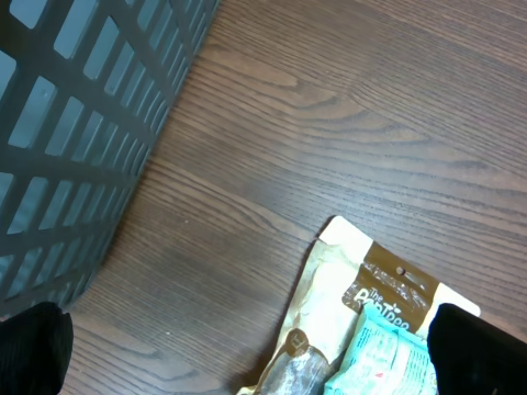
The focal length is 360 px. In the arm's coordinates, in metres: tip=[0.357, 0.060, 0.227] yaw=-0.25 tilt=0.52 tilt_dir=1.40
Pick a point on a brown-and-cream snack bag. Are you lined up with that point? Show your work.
Brown-and-cream snack bag: pixel (357, 274)
Spot straight below the gripper: (247, 251)
Offset right in the image ≈ 0.095 m
Offset up in the image ≈ -0.018 m
Image right, in the arm's axes = (cos(yaw), sin(yaw)) = (cos(-0.25), sin(-0.25)) = (0.969, -0.247)
Image up, in the arm's axes = (-sin(yaw), cos(yaw)) = (0.247, 0.969)
Move = offset right · image right + offset up · image up = 0.095 · (0.969, -0.247) + (-0.018) · (0.247, 0.969) = (0.088, -0.041) m
New position = tip + move = (0.357, 0.060) + (0.088, -0.041) = (0.445, 0.019) m
Length of the move = √(0.088² + (-0.041)²) = 0.097 m
Lined up (within 0.02 m)? 0.097 ≥ 0.02, so no
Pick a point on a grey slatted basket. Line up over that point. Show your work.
Grey slatted basket: pixel (34, 147)
Spot straight below the gripper: (247, 251)
Offset right in the image ≈ -0.083 m
Offset up in the image ≈ 0.056 m
Image right, in the arm's axes = (cos(yaw), sin(yaw)) = (cos(-0.25), sin(-0.25)) = (0.969, -0.247)
Image up, in the arm's axes = (-sin(yaw), cos(yaw)) = (0.247, 0.969)
Move = offset right · image right + offset up · image up = -0.083 · (0.969, -0.247) + 0.056 · (0.247, 0.969) = (-0.067, 0.075) m
New position = tip + move = (0.357, 0.060) + (-0.067, 0.075) = (0.290, 0.135) m
Length of the move = √((-0.067)² + 0.075²) = 0.101 m
Lined up before the move (within 0.02 m)? 0.101 ≥ 0.02, so no
